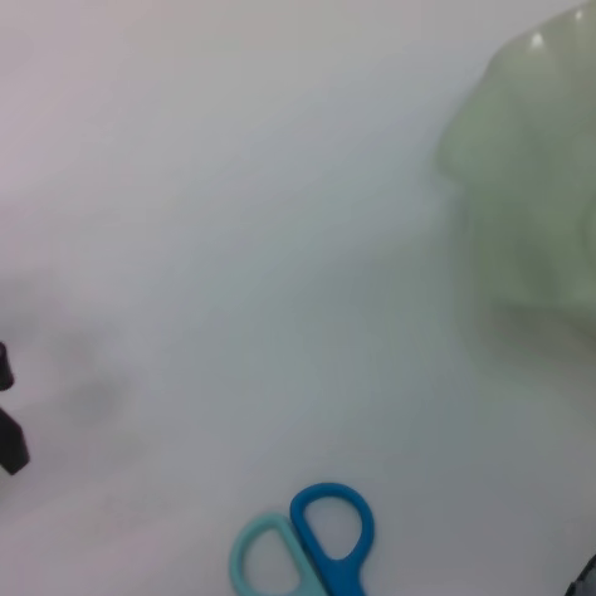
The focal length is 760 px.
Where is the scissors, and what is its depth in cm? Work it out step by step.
Position in the image: (336, 584)
Edges: (234, 543), (371, 543)
Span in pixels = 371 − 234 = 137 px
True span ≈ 4.9 cm
Depth = focal length × true span / span in pixels = 760 × 4.9 / 137 = 27.2 cm
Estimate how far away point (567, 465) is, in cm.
28.9
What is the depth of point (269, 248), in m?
0.368
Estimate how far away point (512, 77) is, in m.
0.350
